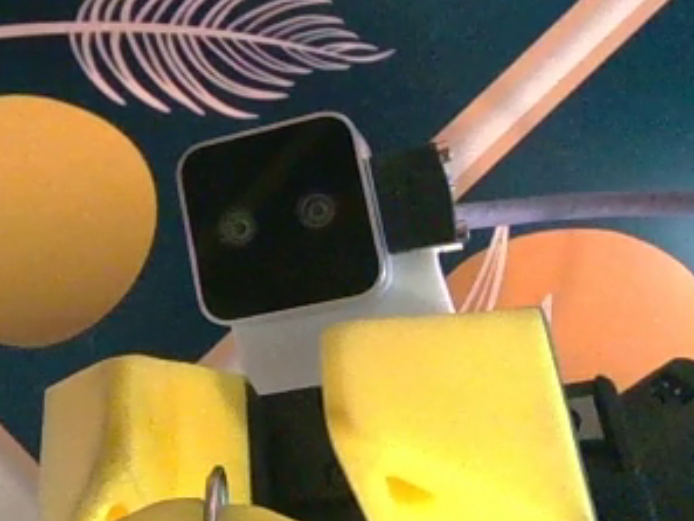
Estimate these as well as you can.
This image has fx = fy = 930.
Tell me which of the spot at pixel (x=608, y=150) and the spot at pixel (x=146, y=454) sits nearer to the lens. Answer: the spot at pixel (x=146, y=454)
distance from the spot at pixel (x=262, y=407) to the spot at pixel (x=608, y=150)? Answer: about 53cm
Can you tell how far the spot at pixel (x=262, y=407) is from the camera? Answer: about 19cm
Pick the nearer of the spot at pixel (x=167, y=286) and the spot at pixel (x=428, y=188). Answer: the spot at pixel (x=428, y=188)
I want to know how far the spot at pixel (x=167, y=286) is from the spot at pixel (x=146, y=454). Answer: about 53cm
